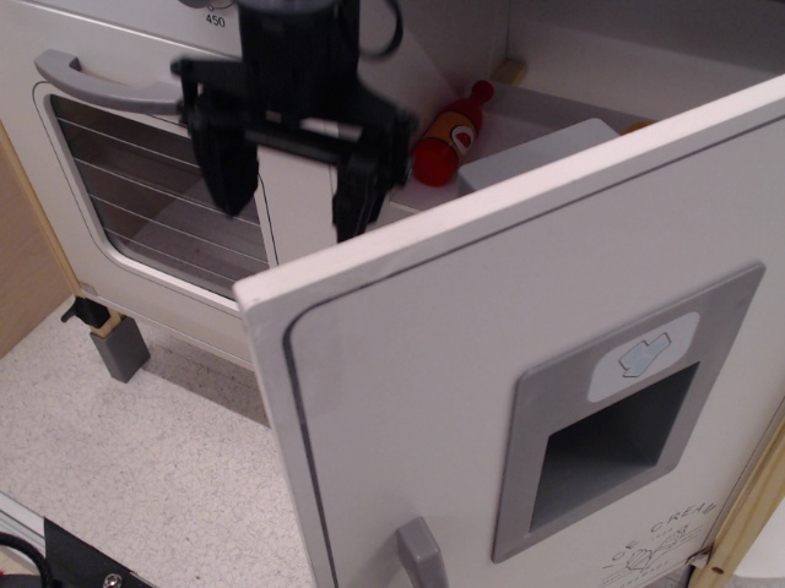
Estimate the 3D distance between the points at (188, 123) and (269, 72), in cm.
6.0
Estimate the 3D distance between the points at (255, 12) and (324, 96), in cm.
4.7
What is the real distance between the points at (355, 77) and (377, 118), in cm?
2.9
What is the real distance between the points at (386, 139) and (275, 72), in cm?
4.9
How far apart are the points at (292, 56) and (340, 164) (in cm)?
4.5
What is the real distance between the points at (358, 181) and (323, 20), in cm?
6.0
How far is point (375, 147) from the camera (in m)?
0.284
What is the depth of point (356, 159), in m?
0.285
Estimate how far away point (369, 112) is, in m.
0.281
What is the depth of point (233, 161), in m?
0.319
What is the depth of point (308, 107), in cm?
27.6
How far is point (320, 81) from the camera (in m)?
0.277
